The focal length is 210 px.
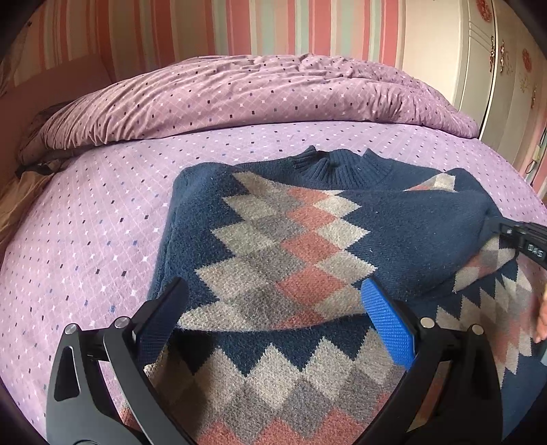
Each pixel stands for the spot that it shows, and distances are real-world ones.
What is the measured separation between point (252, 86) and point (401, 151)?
396mm

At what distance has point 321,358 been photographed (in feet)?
0.461

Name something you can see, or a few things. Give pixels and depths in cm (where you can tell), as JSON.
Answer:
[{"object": "bed", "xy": [85, 222]}, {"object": "striped wall", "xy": [205, 31]}, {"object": "white wardrobe", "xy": [478, 68]}, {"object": "rumpled purple duvet", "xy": [257, 92], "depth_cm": 45.6}]

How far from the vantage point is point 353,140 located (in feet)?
1.383

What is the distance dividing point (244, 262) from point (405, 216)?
0.195 meters

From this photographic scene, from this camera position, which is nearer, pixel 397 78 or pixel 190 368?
pixel 190 368

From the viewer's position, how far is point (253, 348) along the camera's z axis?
0.148 metres

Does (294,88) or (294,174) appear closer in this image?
(294,174)

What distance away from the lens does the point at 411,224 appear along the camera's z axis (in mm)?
213

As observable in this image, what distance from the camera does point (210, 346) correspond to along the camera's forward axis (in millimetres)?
147

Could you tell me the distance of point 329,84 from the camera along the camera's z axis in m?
0.496

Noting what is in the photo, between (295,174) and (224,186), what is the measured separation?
0.397 ft

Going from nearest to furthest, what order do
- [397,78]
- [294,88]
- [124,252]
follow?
[124,252], [294,88], [397,78]

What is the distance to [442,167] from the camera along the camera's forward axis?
0.362 meters

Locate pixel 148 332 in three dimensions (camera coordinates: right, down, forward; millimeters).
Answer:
(-49, 44, 64)

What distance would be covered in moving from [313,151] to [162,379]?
35.2cm

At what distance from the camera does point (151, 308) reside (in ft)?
0.245

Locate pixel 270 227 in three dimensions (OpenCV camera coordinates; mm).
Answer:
(-3, 8, 211)
